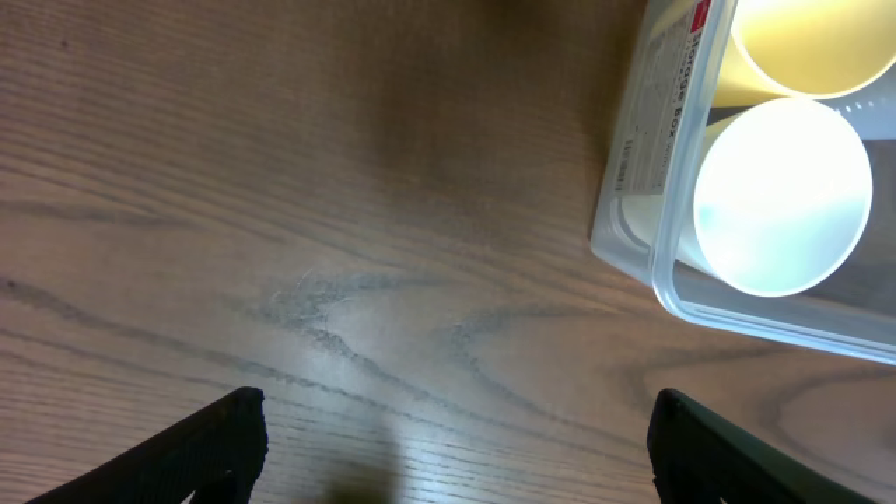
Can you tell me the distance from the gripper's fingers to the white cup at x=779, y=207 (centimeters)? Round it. 17
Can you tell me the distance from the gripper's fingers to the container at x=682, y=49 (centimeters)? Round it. 16
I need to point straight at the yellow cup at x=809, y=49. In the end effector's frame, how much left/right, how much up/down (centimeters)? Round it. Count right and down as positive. (15, -7)
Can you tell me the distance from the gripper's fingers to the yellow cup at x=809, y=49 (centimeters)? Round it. 22
